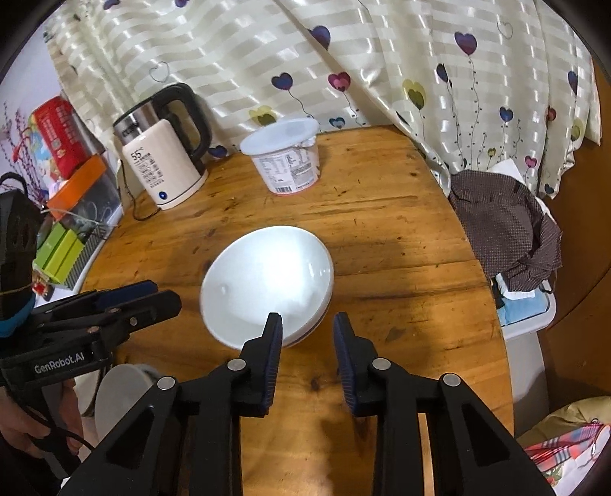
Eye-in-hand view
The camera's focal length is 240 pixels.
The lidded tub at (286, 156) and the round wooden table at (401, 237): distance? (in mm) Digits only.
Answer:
176
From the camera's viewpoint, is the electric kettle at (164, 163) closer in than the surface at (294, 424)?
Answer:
no
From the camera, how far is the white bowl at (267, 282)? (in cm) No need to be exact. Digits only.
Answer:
20
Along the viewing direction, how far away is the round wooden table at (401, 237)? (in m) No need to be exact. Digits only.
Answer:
0.24
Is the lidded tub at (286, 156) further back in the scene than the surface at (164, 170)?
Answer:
no
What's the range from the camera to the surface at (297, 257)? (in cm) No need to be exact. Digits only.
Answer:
20
